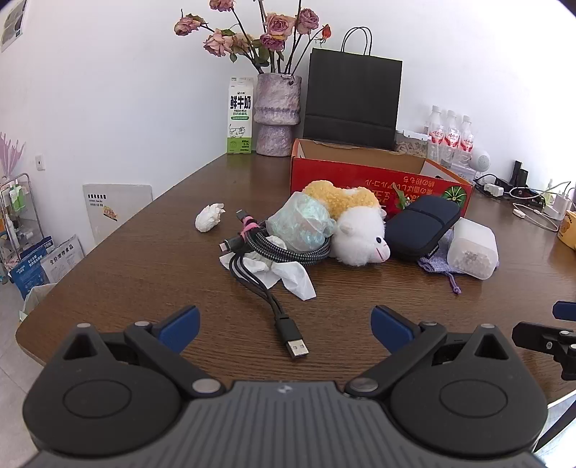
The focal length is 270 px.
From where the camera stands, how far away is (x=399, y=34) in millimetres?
591

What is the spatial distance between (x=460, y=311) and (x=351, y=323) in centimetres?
11.7

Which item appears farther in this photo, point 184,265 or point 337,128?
point 337,128

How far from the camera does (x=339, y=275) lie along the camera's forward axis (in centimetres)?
25.9

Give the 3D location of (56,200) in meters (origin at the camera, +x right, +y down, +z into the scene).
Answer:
(-1.216, -0.214, 1.025)

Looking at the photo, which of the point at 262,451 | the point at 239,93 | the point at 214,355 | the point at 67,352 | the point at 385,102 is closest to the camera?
the point at 262,451

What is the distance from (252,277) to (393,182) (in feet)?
0.939

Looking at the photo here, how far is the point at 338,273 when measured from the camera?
0.262 meters

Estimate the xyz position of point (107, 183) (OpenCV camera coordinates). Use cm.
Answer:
(-76.6, -24.7, 94.9)

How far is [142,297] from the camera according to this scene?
0.211m

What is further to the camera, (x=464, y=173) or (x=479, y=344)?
(x=464, y=173)

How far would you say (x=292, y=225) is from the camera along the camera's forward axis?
9.71 inches

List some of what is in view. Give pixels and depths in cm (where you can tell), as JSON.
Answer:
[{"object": "frosted plastic jar", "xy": [472, 248], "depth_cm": 25.1}, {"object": "black paper bag", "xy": [353, 100], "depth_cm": 63.2}, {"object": "milk carton", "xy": [240, 115], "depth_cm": 69.7}, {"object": "red open cardboard box", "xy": [378, 179], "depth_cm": 39.4}, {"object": "clear plastic bag", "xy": [300, 224]}, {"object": "USB plug", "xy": [296, 347], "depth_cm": 17.2}]

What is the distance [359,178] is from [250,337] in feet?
0.989

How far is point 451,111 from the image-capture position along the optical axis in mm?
662

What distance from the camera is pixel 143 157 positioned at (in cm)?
88.2

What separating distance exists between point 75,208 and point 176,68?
0.857 m

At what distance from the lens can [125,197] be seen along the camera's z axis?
970 mm
